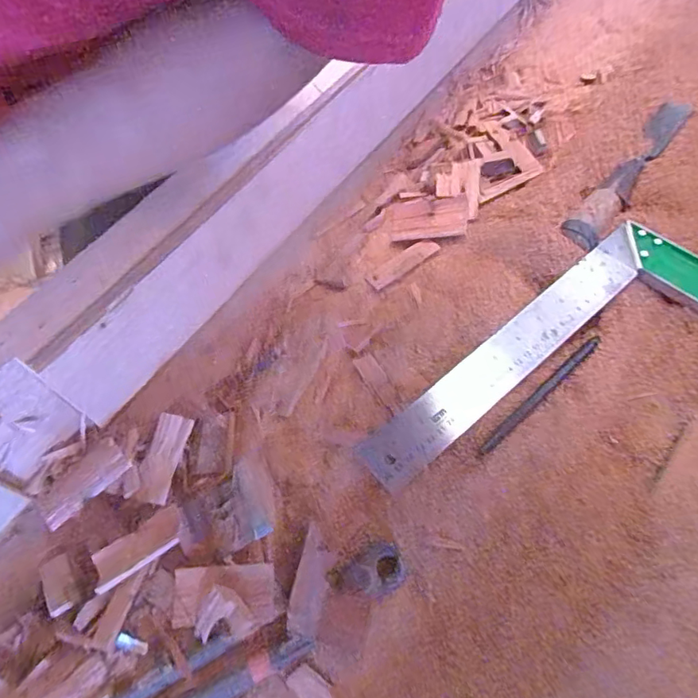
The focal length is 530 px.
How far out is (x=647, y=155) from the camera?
0.508 metres

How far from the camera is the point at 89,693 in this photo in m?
0.305

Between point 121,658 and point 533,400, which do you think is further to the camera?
point 533,400

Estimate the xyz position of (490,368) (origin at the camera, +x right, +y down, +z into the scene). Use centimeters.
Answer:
(10.5, 1.4, 39.1)

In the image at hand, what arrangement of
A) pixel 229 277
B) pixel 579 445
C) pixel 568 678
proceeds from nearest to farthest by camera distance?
pixel 568 678 < pixel 579 445 < pixel 229 277

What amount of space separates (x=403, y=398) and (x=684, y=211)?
33.0 centimetres

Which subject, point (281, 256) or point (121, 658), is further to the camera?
point (281, 256)

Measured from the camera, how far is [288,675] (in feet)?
1.018

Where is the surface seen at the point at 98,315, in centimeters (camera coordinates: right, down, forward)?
(-16.0, -2.2, 33.9)

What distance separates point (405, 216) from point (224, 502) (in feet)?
1.004

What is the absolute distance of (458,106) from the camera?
23.74 inches

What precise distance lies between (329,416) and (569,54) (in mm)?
580

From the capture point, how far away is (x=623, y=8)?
2.390 feet

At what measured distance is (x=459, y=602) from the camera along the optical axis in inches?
12.65

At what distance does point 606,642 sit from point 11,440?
1.251 ft

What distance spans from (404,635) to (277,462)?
137mm

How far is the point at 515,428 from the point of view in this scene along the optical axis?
0.367 m

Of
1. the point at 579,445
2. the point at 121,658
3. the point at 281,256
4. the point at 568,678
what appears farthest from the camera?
the point at 281,256

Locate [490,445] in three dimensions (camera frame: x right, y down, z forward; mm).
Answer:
(97, 66, 362)

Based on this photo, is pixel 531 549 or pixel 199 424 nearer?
pixel 531 549

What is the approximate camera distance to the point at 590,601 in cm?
30.6

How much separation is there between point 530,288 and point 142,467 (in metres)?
0.327

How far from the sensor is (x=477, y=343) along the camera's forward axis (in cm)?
40.7
